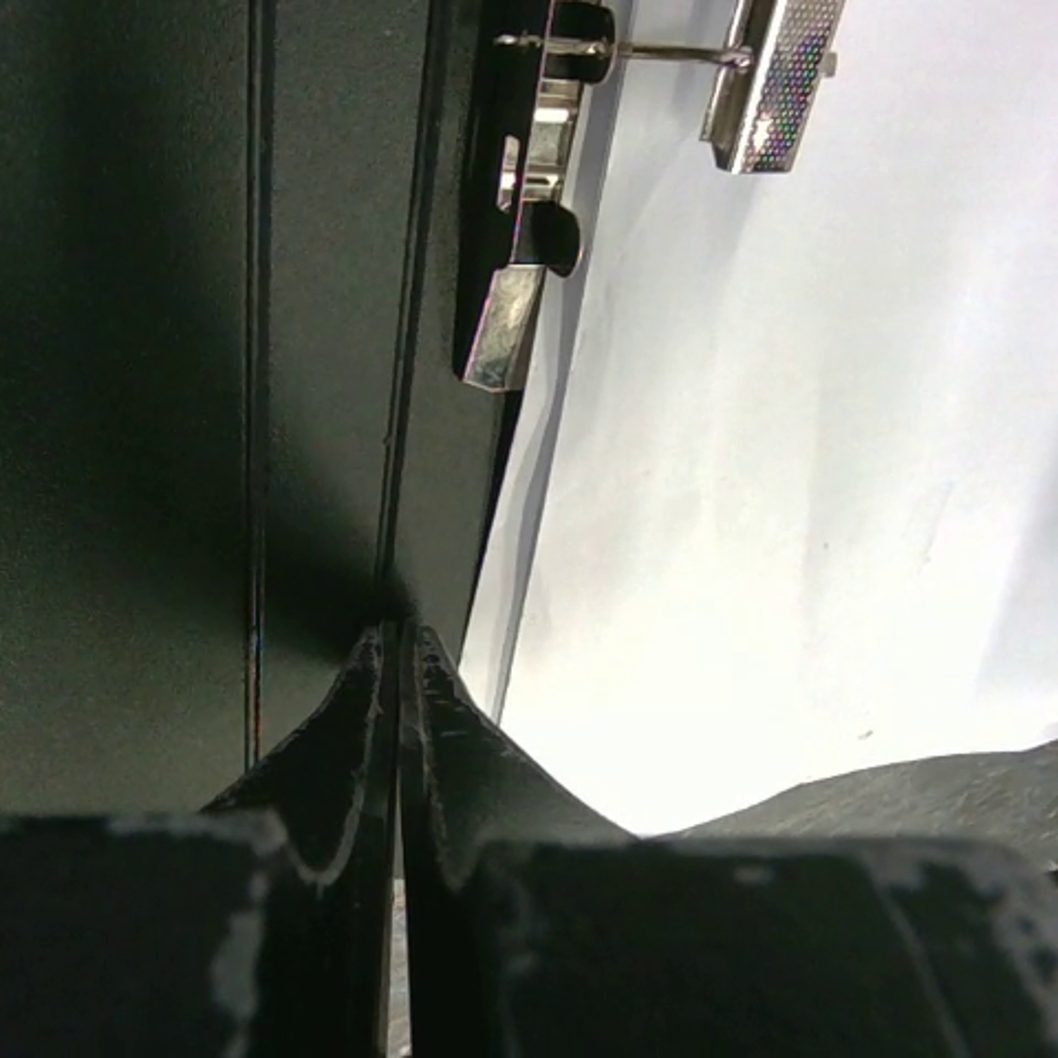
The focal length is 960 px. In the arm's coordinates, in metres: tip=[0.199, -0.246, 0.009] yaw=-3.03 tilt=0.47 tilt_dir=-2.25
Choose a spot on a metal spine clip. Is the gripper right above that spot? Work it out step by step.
Metal spine clip: pixel (519, 309)
Spot straight below the gripper: (399, 650)
Gap right in the picture ≈ 0.015 m
Gap up in the picture ≈ 0.054 m
Picture right, in the arm's axes = (cos(yaw), sin(yaw)) = (cos(-3.03), sin(-3.03)) = (-0.994, -0.111)
Picture up, in the arm's axes = (-sin(yaw), cos(yaw)) = (0.111, -0.994)
Move = gap right · picture right + gap up · picture up = 0.015 · (-0.994, -0.111) + 0.054 · (0.111, -0.994) = (-0.009, -0.055) m
New position = tip + move = (0.199, -0.246) + (-0.009, -0.055) = (0.190, -0.301) m
Distance to move = √((-0.009)² + (-0.055)²) = 0.056 m
Lined up (within 0.02 m)? 0.056 ≥ 0.02, so no
